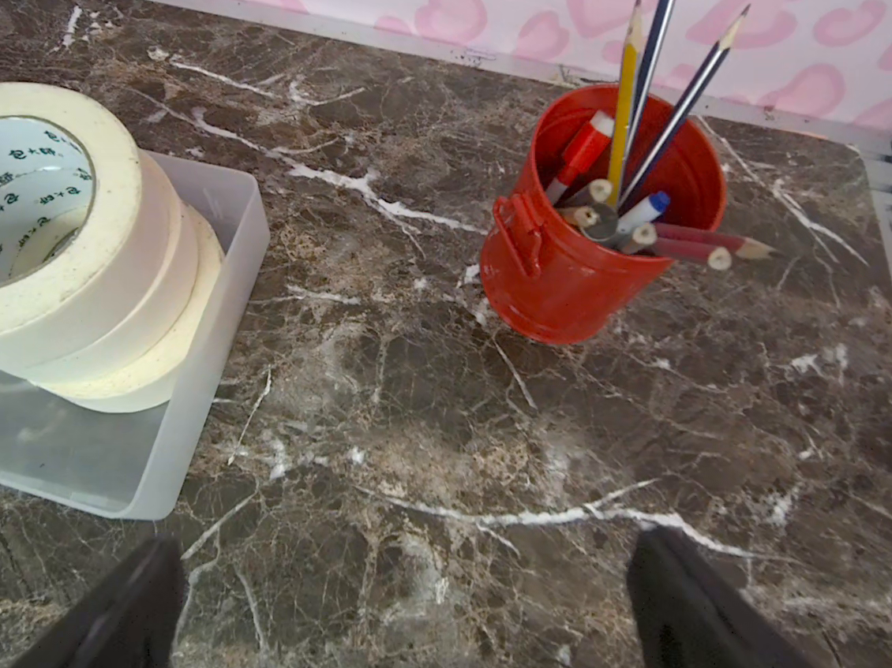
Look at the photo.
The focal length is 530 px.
[request] Say whether the arm needs to shift left or right to align with the red cup seen at <559, 282>.
[reply] right
[request] Is the red cup seen at <559, 282> still farther away than 7.1 centimeters along the line the tool tip is pointing?
[reply] yes
